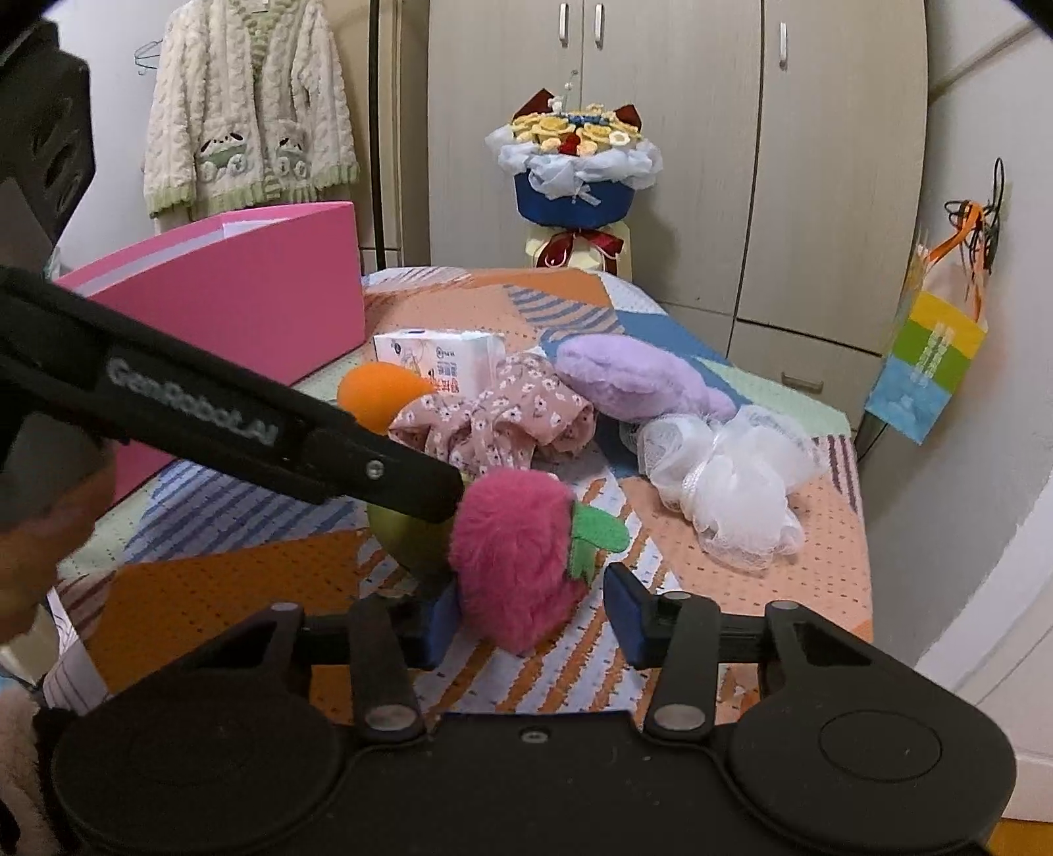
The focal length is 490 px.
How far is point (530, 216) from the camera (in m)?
0.736
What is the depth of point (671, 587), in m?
0.182
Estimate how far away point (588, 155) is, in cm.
62.4
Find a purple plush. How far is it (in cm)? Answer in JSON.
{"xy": [634, 382], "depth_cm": 18.9}
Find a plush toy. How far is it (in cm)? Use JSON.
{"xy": [524, 542], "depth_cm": 12.6}
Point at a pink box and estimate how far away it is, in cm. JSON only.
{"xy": [257, 286], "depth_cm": 25.0}
